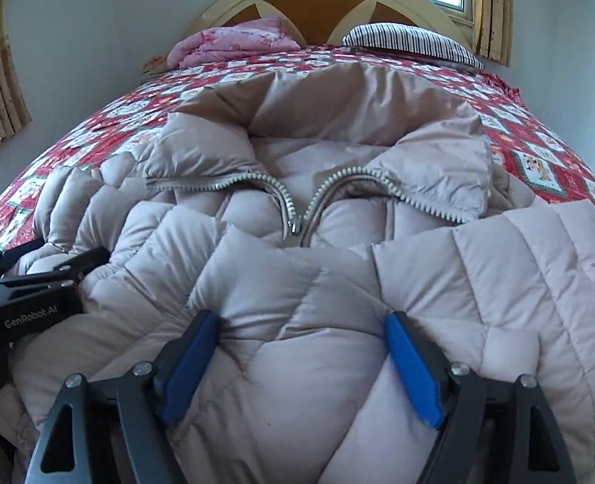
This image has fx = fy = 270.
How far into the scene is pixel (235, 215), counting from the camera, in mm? I'd say 149 mm.
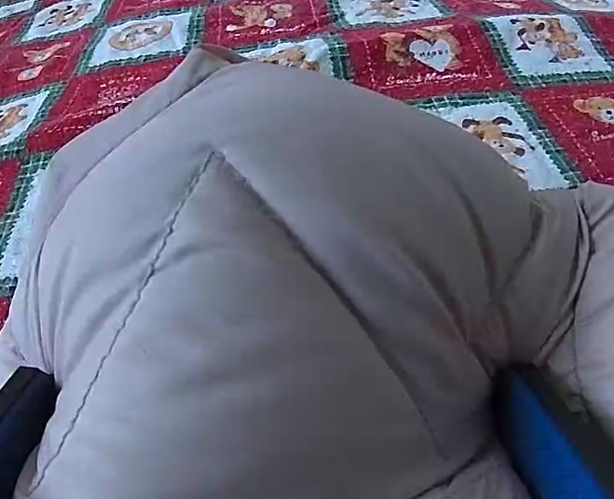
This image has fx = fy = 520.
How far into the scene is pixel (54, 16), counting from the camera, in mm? I'd say 389 mm.
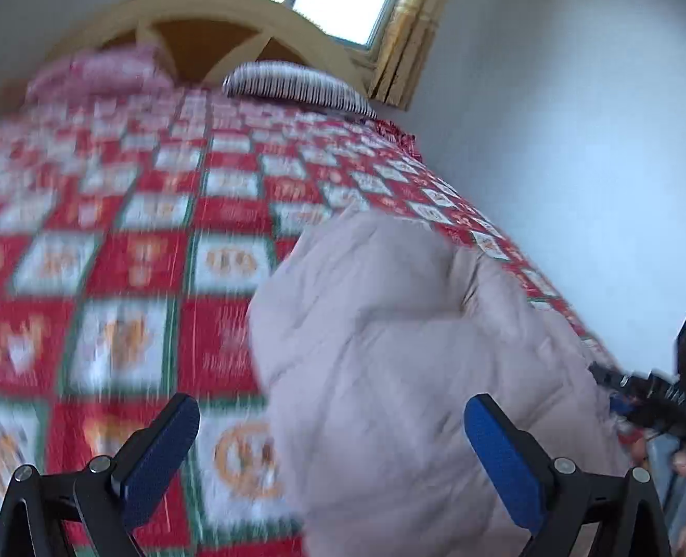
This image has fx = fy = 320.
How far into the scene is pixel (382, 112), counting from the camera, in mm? I'd say 1565 mm.
